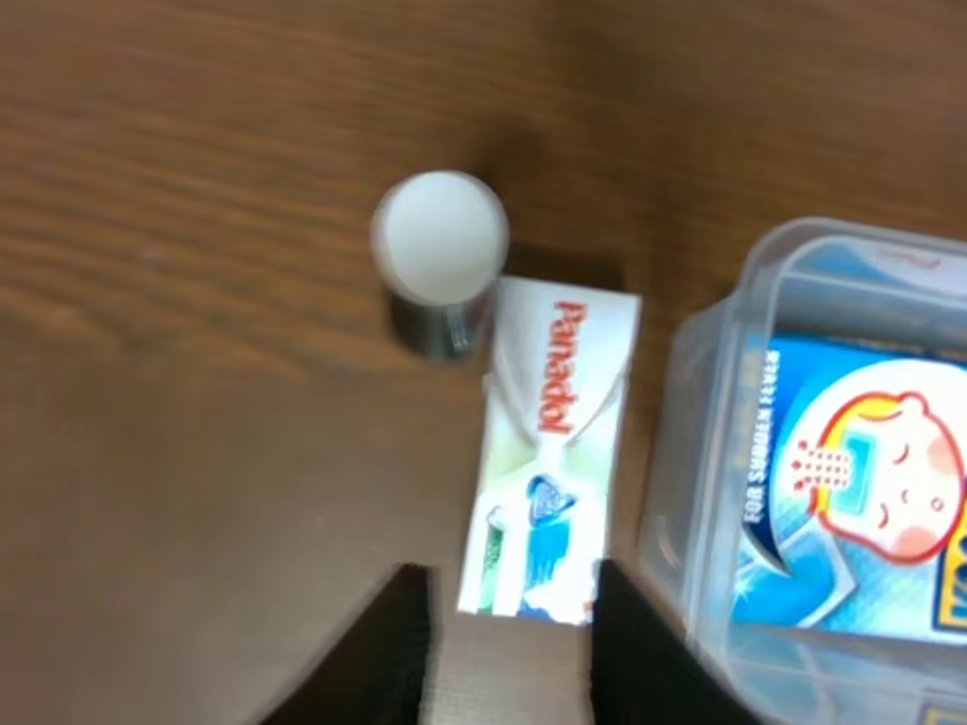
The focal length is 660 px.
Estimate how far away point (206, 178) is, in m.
0.26
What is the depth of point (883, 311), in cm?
21.6
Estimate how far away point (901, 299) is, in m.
0.20
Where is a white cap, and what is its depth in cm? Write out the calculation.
Location: (438, 218)
Edges: (373, 238), (506, 238)
Size in pixels = 506 − 373 = 133 px
True size ≈ 3.2 cm
Distance = focal length × true size ÷ size in pixels = 660 × 3.2 ÷ 133 = 15.9 cm
